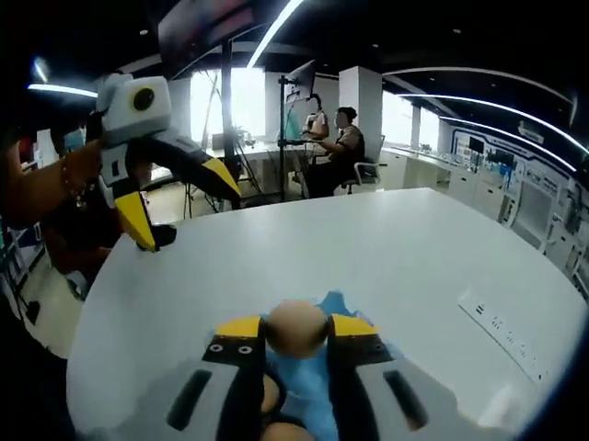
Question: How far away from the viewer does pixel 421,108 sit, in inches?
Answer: 172.4 in

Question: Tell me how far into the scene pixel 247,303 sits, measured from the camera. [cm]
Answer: 22.1 cm

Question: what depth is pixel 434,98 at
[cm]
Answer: 377.4 cm

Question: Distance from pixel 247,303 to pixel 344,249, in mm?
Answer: 188 mm

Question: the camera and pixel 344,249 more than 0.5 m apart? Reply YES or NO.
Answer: NO

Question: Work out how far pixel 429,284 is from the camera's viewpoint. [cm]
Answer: 23.6 cm

